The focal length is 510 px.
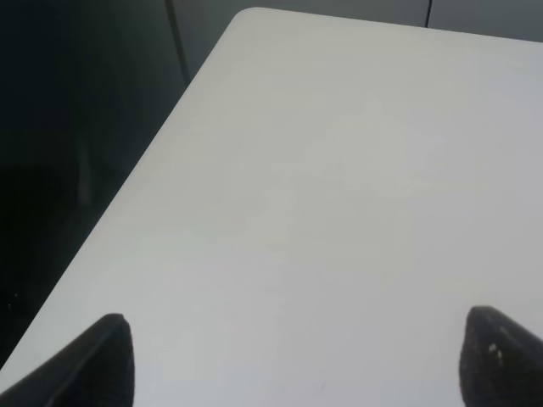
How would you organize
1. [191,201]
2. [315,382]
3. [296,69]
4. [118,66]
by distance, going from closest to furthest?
[315,382]
[191,201]
[296,69]
[118,66]

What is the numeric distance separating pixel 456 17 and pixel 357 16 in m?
0.140

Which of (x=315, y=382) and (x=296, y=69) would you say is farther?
(x=296, y=69)

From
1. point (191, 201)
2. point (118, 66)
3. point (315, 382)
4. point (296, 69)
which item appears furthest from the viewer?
point (118, 66)

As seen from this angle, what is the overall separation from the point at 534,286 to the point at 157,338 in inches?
11.73

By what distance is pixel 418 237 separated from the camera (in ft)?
1.461

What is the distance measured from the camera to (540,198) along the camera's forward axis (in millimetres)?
466

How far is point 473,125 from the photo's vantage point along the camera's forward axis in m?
0.531

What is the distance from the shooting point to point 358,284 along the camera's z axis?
419 mm

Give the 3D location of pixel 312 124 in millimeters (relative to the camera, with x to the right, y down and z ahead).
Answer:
(44, -81, 544)

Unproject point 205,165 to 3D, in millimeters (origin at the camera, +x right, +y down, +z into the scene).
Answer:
(-65, -35, 512)

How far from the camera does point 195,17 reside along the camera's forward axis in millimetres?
901

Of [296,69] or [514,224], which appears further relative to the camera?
[296,69]

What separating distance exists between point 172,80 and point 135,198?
0.620 meters

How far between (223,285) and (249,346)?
58 mm

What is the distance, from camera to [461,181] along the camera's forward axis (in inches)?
19.05

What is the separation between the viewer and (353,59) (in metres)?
0.614

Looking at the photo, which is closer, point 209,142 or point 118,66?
point 209,142

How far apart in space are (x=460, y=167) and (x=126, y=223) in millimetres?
316

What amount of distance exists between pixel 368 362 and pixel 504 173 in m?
0.233

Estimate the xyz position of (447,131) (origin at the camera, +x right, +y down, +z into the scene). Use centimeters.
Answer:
(17.9, -7.1, 52.7)

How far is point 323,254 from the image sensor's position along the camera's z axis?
43.8cm

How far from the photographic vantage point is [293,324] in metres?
0.399
